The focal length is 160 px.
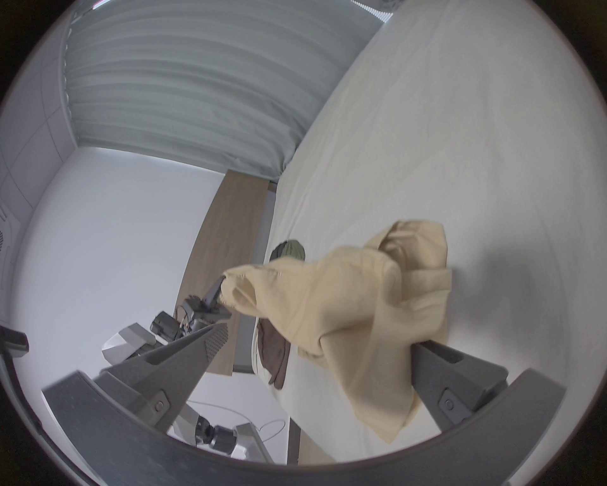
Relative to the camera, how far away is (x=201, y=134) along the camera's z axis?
100.1cm

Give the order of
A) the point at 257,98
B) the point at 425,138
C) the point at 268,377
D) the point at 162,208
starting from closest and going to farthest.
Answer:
the point at 425,138 → the point at 268,377 → the point at 257,98 → the point at 162,208

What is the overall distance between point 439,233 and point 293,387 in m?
0.491

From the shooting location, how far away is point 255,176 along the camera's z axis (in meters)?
1.373

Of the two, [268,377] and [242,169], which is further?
[242,169]

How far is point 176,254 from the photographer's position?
941 mm

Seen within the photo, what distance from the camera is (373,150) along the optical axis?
1.032ft

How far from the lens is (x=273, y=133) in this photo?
1.042 m

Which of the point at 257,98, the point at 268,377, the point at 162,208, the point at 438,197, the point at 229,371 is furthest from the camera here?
the point at 162,208

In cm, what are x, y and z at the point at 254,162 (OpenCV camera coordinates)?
(-41.1, -68.5, 126.9)

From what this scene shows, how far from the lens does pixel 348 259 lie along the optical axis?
0.164m

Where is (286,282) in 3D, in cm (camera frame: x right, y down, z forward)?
(-2.5, 5.8, 24.0)

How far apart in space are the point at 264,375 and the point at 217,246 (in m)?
0.804

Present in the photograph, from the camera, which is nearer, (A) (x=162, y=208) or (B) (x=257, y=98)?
(B) (x=257, y=98)

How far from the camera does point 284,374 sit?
41.8cm

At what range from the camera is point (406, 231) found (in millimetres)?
180

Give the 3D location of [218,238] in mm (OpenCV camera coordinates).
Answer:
(-572, -35, 1036)

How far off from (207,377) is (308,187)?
1.136m

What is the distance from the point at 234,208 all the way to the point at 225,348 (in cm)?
94.8

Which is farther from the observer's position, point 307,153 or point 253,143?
point 253,143

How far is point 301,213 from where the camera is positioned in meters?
0.643

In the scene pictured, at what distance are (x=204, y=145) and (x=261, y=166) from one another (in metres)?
0.514

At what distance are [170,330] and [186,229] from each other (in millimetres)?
1002
